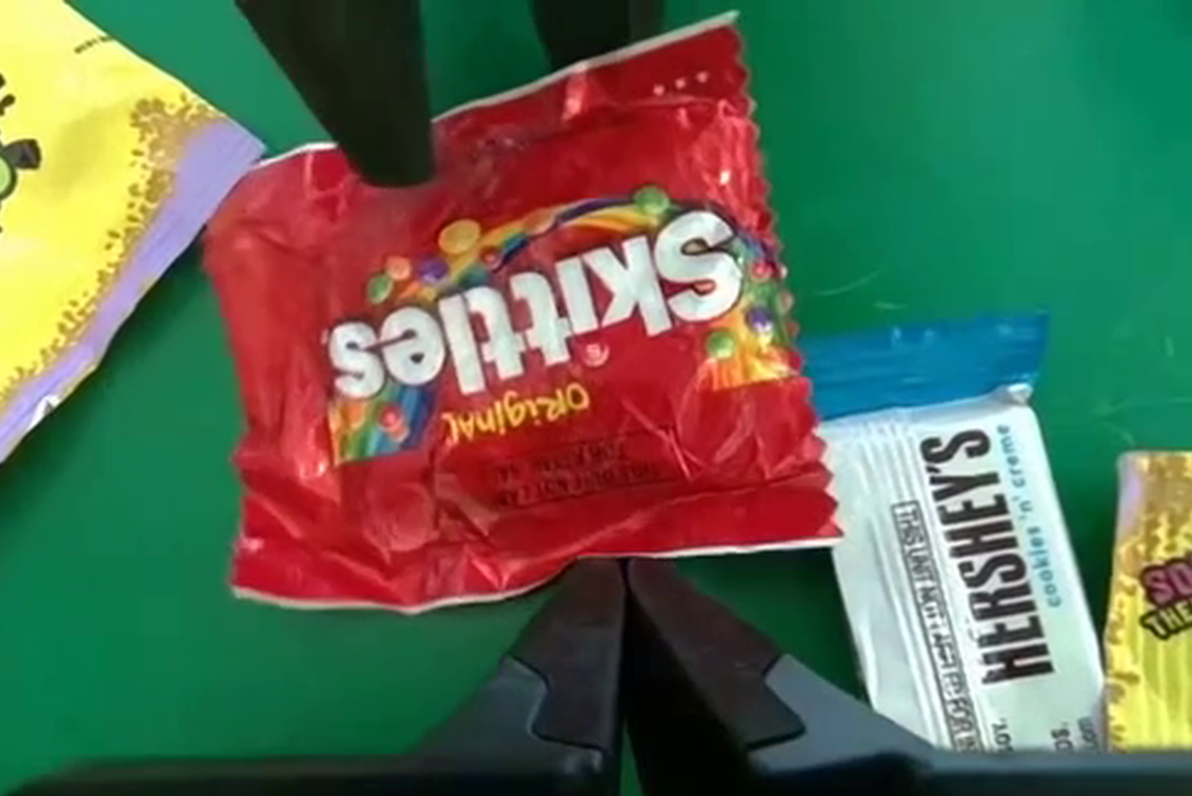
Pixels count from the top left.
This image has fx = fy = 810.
> Is the red packet located at <524, 385> more than 4 centimetres in width?
yes
> Say the depth of the red packet located at <524, 385>.
roughly 10.1 centimetres
